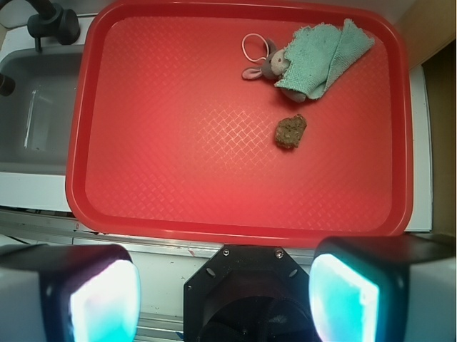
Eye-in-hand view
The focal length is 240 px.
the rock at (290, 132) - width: 3.0 centimetres
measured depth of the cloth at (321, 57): 26.0 centimetres
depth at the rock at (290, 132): 26.3 centimetres
